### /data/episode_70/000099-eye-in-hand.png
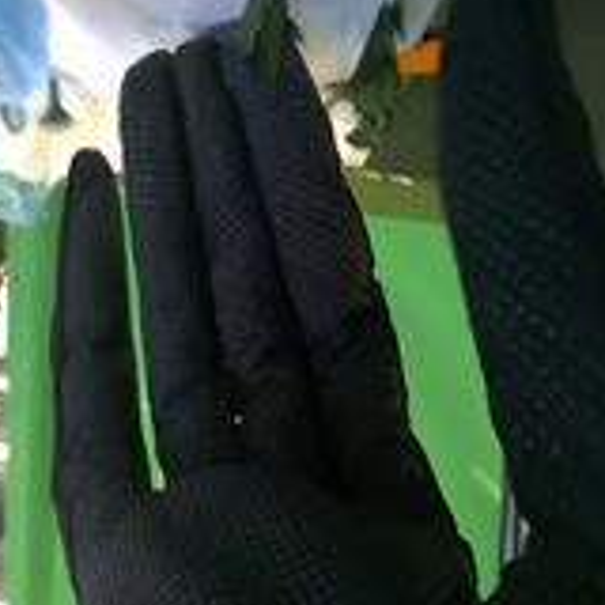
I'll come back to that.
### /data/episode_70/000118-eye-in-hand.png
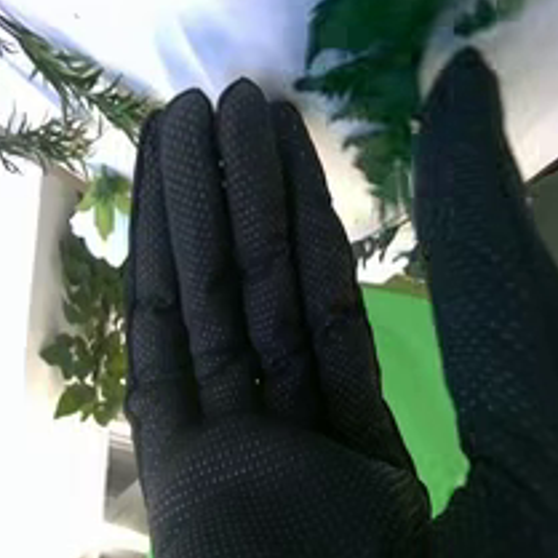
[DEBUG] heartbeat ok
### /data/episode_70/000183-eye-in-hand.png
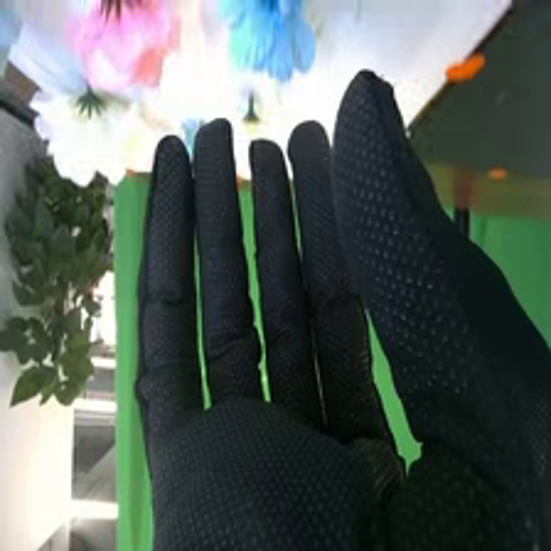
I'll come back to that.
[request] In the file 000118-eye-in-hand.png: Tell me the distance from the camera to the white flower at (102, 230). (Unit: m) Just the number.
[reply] 0.23
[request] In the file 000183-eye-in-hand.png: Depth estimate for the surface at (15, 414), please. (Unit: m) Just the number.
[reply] 2.43
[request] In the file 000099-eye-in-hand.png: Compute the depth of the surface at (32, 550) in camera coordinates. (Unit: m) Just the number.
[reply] 1.22
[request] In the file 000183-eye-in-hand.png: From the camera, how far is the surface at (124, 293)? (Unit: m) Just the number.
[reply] 1.28
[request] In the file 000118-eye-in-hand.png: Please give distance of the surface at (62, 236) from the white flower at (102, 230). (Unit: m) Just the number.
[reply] 3.18
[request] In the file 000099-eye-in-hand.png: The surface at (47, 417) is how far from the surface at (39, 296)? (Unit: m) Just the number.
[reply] 0.20
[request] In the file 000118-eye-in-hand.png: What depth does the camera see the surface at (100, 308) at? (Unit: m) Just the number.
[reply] 2.86
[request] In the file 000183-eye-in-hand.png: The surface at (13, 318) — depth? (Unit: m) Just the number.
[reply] 2.36
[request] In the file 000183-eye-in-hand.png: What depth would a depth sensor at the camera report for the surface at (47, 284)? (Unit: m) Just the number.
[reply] 2.47
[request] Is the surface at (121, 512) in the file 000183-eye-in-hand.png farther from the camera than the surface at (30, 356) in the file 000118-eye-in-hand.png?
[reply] no
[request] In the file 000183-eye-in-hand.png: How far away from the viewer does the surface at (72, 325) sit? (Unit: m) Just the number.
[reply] 2.64
